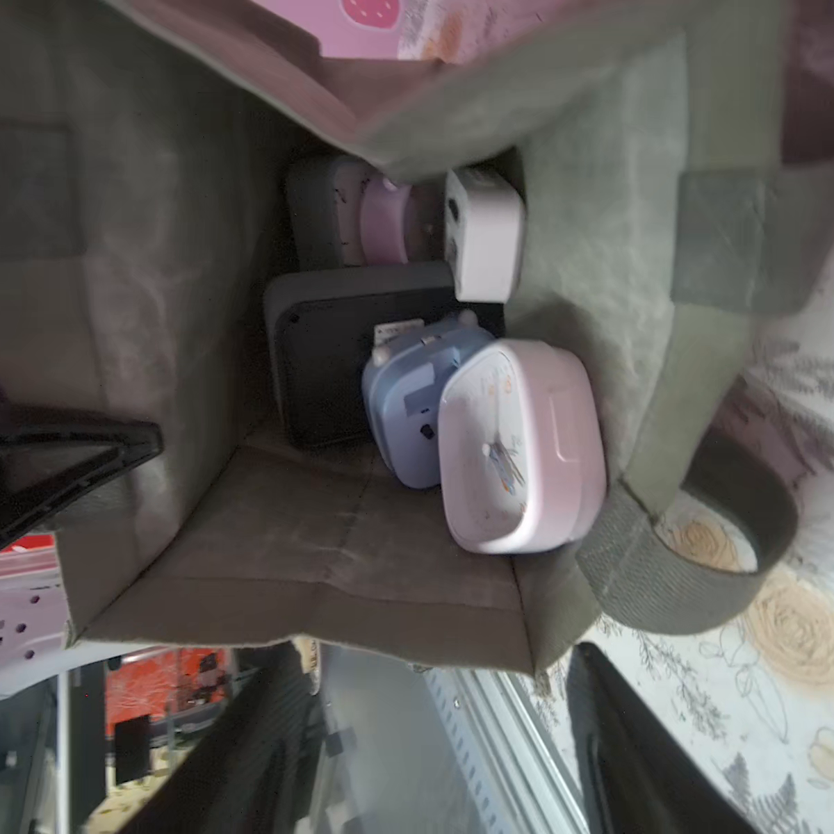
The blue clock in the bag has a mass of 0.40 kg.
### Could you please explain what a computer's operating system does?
It manages the computer's hardware and lets other programs run on it.

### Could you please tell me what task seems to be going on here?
Small clocks seem to be getting packed into or taken out of a fabric bag.

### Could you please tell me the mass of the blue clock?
0.40 kg

### How far should I advance the hand so its fingertips are level with the white clock at [484, 238], in cm?
About 17.9 cm

### Which one is less far from the gripper tips: the blue clock at [412, 404] or the spot at [326, 361]?
The blue clock

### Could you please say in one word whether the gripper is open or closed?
Open

### Depth of the pale pink alarm clock at [520, 447] from the viewer, in cm?
About 19.0 cm

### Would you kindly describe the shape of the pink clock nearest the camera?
It is a squarish box with rounded corners.

